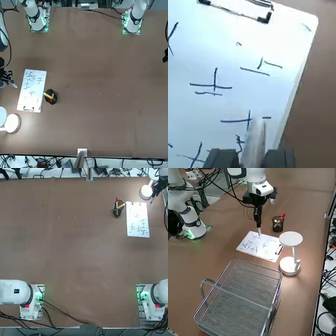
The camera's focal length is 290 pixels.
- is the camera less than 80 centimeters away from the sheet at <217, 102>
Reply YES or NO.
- YES
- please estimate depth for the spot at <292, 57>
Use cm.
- 38.2 centimeters
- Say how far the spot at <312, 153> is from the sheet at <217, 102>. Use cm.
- 15.5 centimeters
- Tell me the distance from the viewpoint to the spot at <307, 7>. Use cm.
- 37.2 centimeters
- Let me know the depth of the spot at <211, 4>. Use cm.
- 36.8 centimeters
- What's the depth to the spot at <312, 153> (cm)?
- 40.9 centimeters
